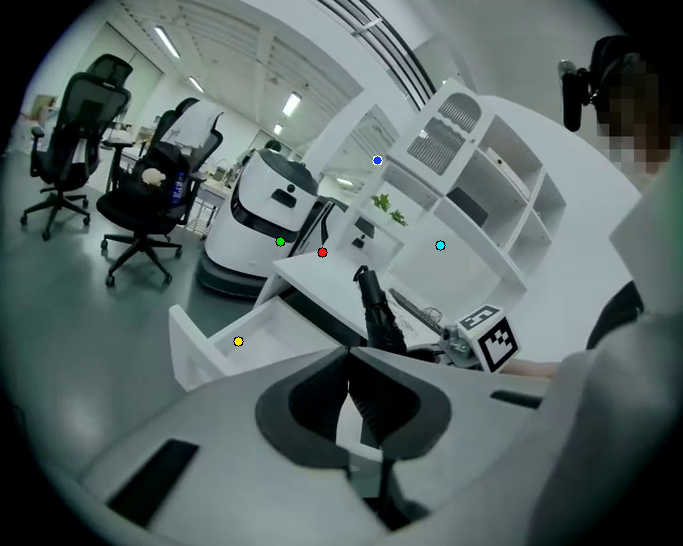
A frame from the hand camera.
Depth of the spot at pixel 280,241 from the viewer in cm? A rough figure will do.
107 centimeters.

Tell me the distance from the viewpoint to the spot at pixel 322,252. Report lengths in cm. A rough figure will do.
71 centimeters.

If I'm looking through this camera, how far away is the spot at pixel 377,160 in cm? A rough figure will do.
320 centimeters.

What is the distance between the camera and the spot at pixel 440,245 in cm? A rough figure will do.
112 centimeters.

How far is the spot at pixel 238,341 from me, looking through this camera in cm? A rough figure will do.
32 centimeters.

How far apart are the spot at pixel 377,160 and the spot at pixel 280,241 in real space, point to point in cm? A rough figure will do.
337 centimeters.

